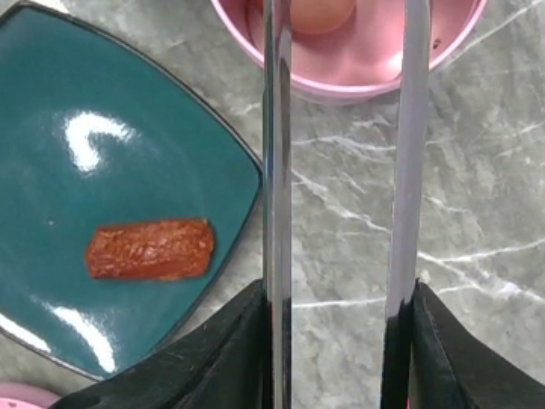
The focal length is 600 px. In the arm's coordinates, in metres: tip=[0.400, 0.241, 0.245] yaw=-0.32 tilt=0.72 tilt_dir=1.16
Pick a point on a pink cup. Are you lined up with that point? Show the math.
Pink cup: pixel (354, 64)
Going straight down, the gripper lands at: (326, 193)
Offset right in the picture ≈ 0.017 m
Offset up in the picture ≈ 0.079 m
Picture right, in the arm's axes = (cos(yaw), sin(yaw)) = (cos(-0.32), sin(-0.32)) = (0.949, -0.315)
Picture up, in the arm's axes = (-sin(yaw), cos(yaw)) = (0.315, 0.949)
Move = offset right · picture right + offset up · picture up = 0.017 · (0.949, -0.315) + 0.079 · (0.315, 0.949) = (0.041, 0.070) m
Goal = tip + move = (0.400, 0.241) + (0.041, 0.070) = (0.441, 0.311) m
Distance to move = √(0.041² + 0.070²) = 0.081 m
Lined up (within 0.02 m)? 0.081 ≥ 0.02, so no
